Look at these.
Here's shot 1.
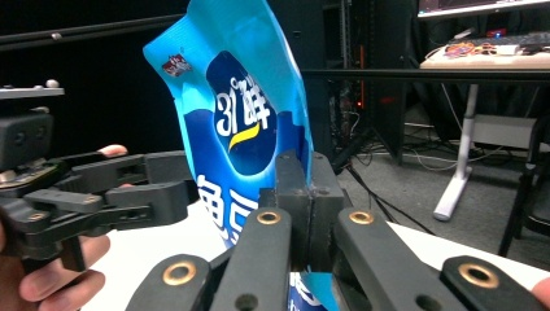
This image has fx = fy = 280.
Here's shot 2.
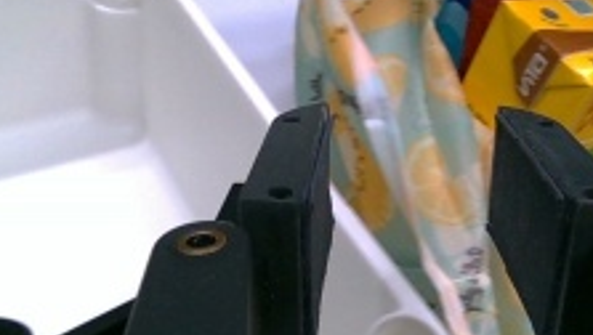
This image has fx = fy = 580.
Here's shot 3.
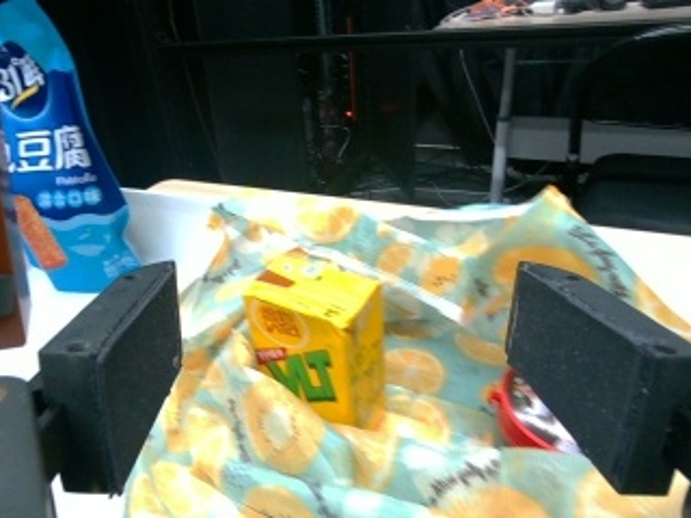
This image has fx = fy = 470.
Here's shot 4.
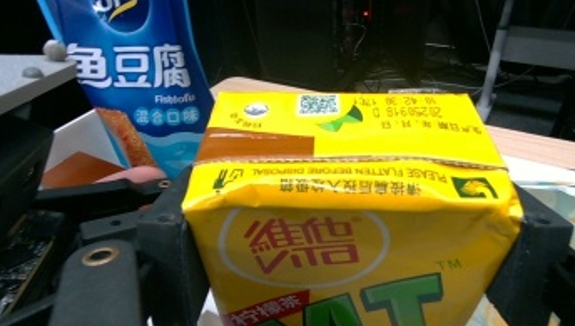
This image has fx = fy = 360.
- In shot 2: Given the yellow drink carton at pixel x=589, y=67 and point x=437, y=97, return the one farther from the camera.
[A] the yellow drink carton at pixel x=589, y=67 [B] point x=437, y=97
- B
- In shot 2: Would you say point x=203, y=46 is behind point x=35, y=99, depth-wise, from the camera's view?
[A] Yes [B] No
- B
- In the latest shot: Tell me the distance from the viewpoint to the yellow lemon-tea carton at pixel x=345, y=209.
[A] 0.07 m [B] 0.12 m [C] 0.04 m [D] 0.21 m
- A
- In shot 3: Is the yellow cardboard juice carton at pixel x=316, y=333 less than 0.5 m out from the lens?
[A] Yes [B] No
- A
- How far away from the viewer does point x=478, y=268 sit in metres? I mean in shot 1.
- 0.06 m.
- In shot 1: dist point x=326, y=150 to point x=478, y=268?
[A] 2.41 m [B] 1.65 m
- B
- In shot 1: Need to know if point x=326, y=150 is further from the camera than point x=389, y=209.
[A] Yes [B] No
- A
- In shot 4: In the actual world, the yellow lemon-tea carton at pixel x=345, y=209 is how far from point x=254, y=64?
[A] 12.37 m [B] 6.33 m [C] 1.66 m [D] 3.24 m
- C
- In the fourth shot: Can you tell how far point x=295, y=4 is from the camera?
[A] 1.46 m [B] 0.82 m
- A
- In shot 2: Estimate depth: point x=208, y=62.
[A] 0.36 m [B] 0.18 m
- B
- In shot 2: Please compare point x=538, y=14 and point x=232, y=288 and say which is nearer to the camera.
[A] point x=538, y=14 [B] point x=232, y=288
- B
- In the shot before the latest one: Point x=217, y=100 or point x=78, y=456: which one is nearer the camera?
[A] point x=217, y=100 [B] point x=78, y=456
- B
